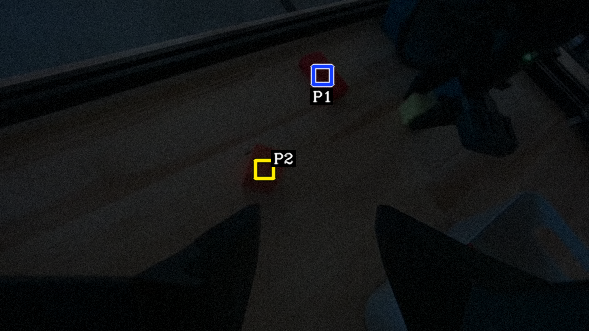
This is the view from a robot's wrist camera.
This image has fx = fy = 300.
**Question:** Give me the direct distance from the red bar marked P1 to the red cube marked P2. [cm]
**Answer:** 15.4 centimeters

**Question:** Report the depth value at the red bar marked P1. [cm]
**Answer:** 34.7 centimeters

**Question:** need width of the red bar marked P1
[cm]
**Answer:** 3.2 centimeters

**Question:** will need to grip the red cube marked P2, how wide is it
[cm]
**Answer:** 3.1 centimeters

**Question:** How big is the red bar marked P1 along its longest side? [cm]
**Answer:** 6.5 centimeters

